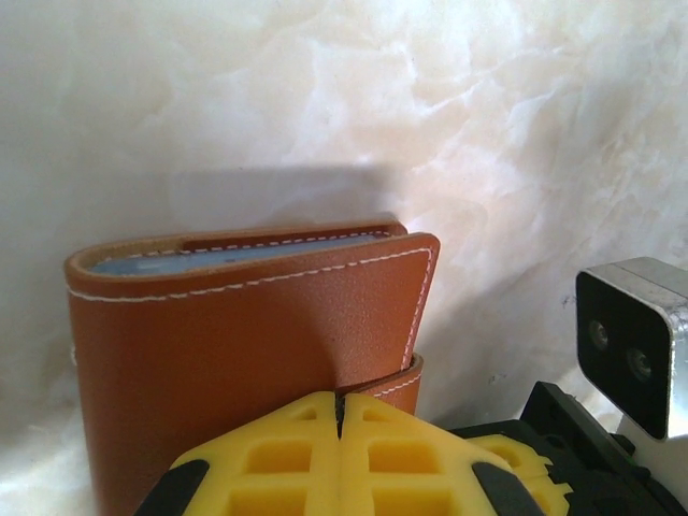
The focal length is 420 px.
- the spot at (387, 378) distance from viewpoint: 10.5 cm
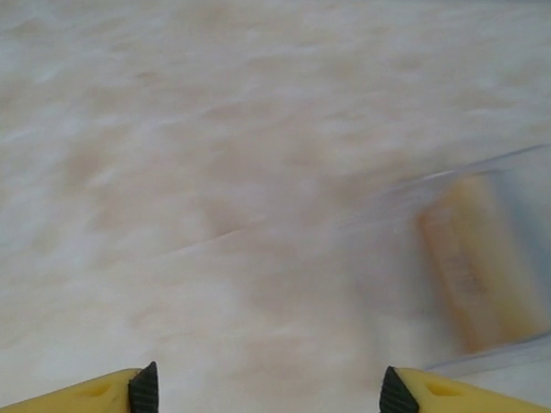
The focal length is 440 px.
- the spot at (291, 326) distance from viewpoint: 26.8 cm
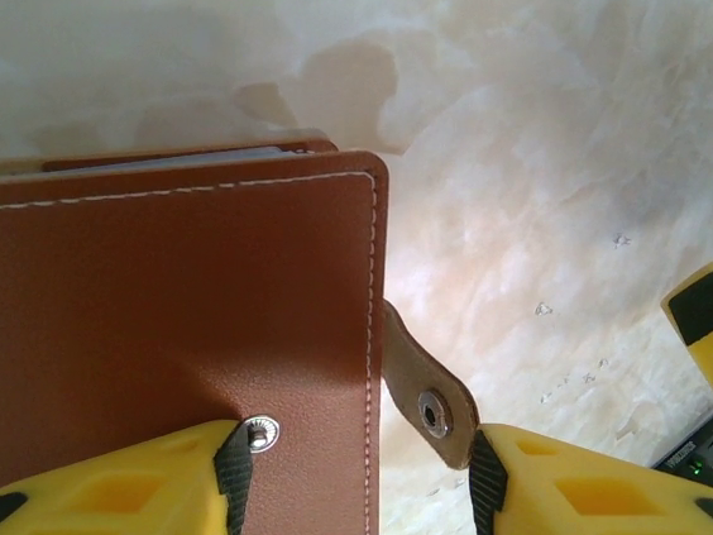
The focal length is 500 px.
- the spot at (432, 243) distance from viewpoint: 14.6 cm
